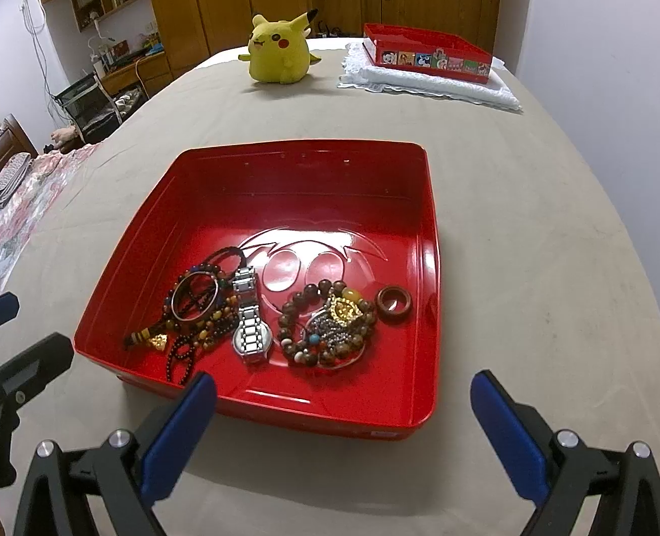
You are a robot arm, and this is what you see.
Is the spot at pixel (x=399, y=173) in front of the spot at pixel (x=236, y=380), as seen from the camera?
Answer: No.
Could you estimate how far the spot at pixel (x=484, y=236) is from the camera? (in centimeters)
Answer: 27.6 cm.
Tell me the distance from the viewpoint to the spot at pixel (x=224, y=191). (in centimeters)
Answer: 32.3 cm.
